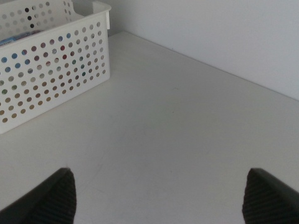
**Question:** In the left-right direction, how far is the dustbin seen at (40,68) from the fingers (centimetres)?
**Answer:** Left by 17 cm

**Question:** Along the gripper's pointing direction, how far is the fingertip plane from the dustbin seen at (40,68) (centimetres)?
**Answer:** 34 cm

